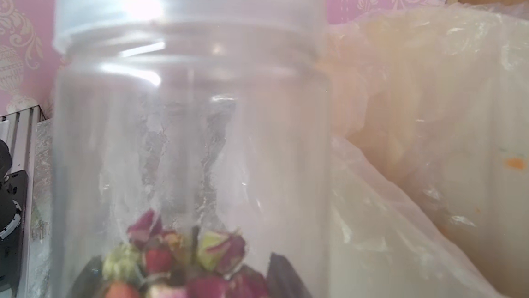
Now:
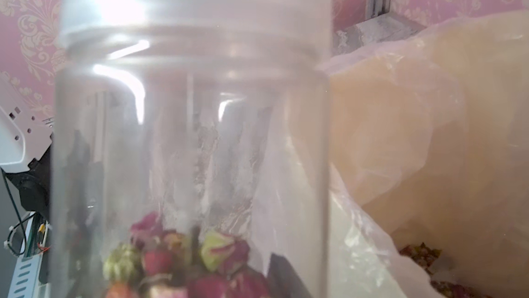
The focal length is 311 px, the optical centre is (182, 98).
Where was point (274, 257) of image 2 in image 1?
on the gripper
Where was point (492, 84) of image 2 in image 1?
[407, 65]
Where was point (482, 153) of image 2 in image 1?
[399, 128]
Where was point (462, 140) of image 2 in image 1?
[386, 113]
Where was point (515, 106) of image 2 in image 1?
[423, 84]
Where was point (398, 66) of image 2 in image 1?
[341, 42]
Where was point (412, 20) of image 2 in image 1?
hidden
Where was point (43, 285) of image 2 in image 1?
out of view
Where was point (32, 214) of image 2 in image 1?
out of view
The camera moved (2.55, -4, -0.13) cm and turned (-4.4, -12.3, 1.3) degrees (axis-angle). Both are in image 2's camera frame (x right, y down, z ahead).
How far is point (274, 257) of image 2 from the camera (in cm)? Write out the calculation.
Match in image 1: it moves with the camera, so can't triangulate
Depth: about 6.7 cm
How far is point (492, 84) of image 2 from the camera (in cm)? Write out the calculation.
Match in image 1: (407, 65)
Lens distortion: small
With the camera's turn undone = (407, 65) rotated by (4.4, 12.3, -1.3) degrees = (533, 23)
Parallax in y = 23 - 84 = -61 px
Pixels from centre = 23 - 98 = -75 px
Depth = (focal length * move down - pixels from centre * move ahead) / parallax = (311 * (-4) - (-75) * (-0.13)) / (-61) = (-1244 - 9.75) / (-61) = -1253.75 / (-61) = 20.6 cm
